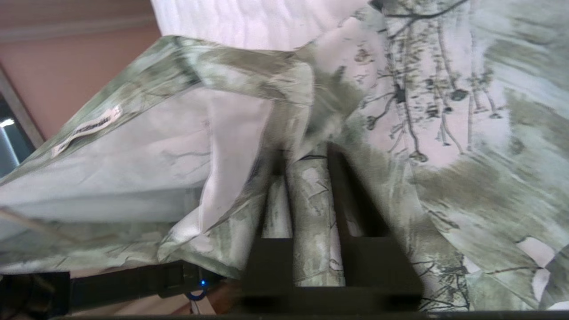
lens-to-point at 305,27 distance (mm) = 287
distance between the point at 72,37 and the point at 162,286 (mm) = 1230
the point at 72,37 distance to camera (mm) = 1219
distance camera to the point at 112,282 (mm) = 499
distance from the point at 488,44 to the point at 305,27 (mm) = 171
